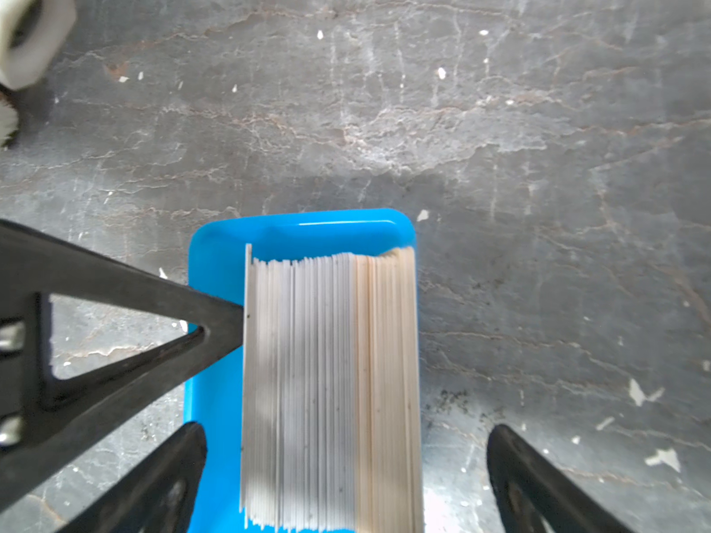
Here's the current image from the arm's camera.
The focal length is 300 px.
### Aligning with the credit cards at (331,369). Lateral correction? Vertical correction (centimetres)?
0.4 left, 1.3 up

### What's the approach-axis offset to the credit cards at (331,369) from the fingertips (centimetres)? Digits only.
1.5

